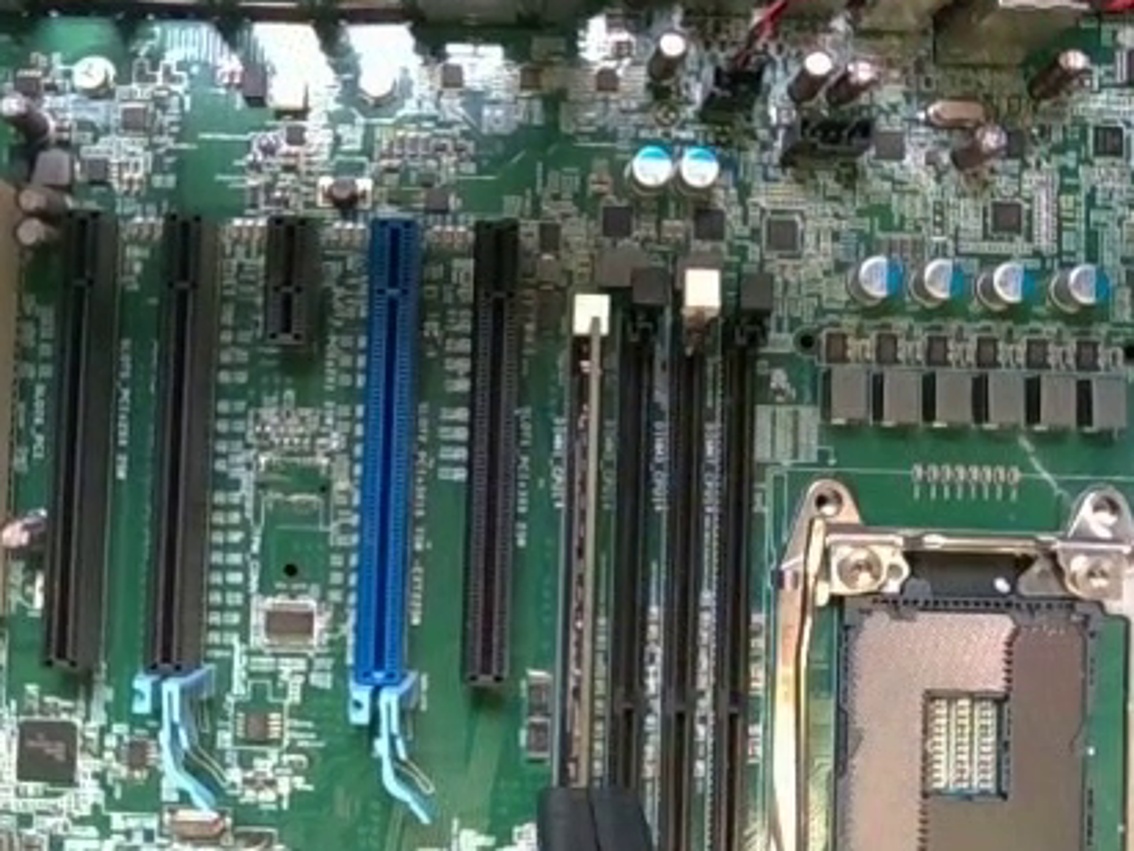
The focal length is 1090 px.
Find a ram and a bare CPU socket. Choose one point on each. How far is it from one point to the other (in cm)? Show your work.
Ram: at (587, 543), depth ≈ 21.6 cm
Bare CPU socket: at (964, 722), depth ≈ 21.5 cm
Gap across the image ≈ 8.4 cm
Depth gap = 21.6 − 21.5 = 0.1 cm
Total distance = √(gap across the image² + depth gap²) = √(8.4² + 0.1²) = 8.4 cm
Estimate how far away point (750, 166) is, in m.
0.221
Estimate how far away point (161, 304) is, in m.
0.213
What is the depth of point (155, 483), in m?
0.211
